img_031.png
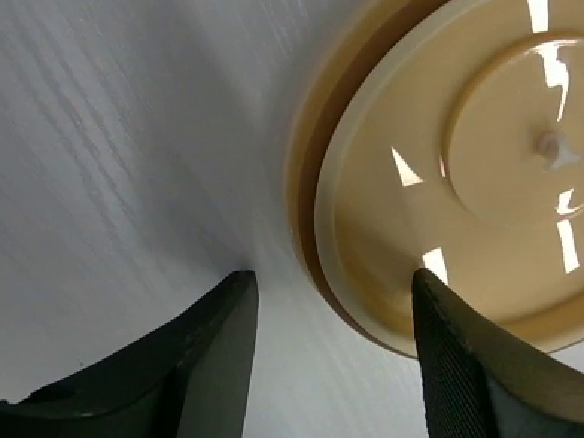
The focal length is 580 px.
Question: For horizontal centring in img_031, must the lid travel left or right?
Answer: left

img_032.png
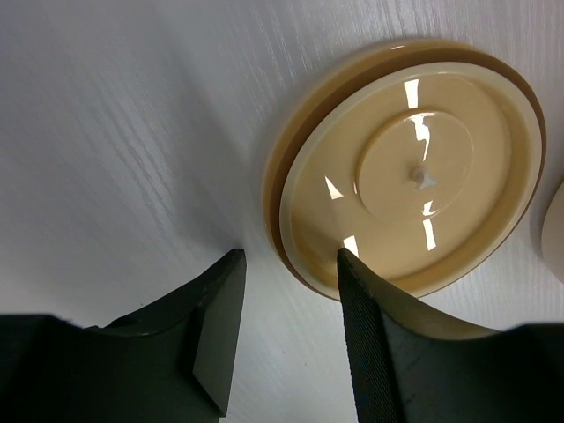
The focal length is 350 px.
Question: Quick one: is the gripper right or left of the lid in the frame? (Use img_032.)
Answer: left

